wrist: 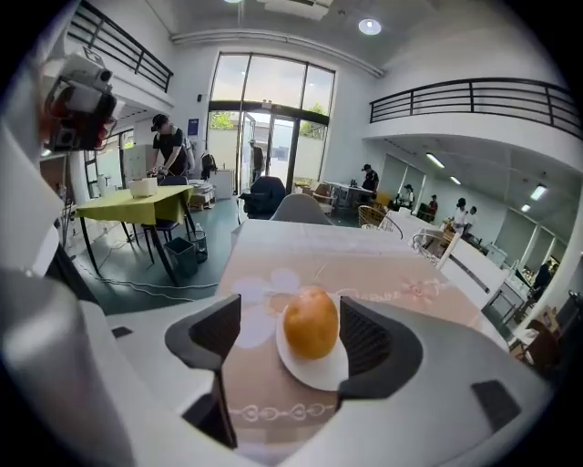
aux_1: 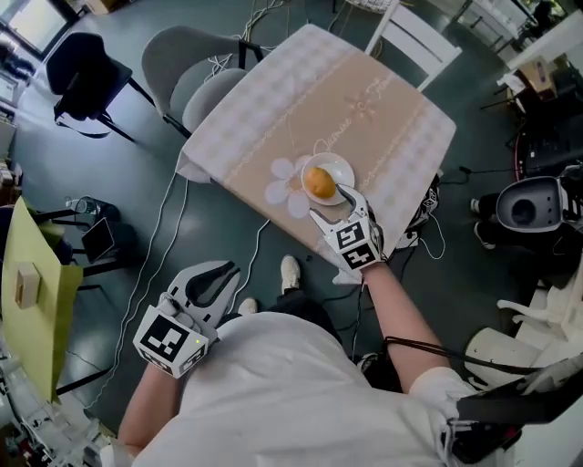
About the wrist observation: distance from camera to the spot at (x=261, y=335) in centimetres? 17 cm
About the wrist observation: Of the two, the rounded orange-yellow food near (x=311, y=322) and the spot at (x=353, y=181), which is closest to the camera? the rounded orange-yellow food near (x=311, y=322)
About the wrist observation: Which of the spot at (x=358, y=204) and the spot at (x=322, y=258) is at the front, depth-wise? the spot at (x=322, y=258)
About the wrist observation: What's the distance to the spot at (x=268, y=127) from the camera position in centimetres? 335 cm
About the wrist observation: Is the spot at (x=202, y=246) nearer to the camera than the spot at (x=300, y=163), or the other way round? the spot at (x=202, y=246)
